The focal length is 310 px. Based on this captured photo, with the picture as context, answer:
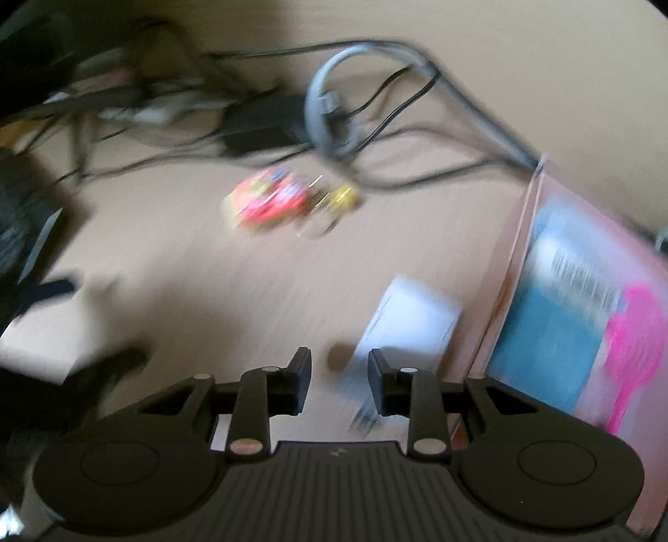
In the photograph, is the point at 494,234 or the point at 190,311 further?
the point at 494,234

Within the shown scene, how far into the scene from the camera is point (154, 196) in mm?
257

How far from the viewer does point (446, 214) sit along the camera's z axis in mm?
240

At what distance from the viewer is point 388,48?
196 mm

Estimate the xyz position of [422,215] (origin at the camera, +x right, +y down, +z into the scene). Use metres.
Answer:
(0.064, -0.057, 0.239)

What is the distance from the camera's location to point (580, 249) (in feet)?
0.49

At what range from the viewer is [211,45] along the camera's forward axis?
10.14 inches

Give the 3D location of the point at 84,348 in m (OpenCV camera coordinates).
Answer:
(-0.218, 0.053, 0.193)

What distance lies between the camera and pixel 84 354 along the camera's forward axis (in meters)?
0.19

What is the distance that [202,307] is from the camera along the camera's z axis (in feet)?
0.69

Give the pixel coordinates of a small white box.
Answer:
[411, 321]

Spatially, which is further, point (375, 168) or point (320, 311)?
point (375, 168)

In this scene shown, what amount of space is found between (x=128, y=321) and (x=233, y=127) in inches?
7.67

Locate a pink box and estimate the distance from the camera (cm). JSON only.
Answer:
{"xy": [585, 300], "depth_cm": 13.7}

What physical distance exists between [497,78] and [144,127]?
408 mm

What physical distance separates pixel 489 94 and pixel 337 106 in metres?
0.15

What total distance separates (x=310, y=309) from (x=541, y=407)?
6.37 inches

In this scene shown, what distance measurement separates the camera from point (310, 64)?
0.839ft

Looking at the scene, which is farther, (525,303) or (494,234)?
(494,234)
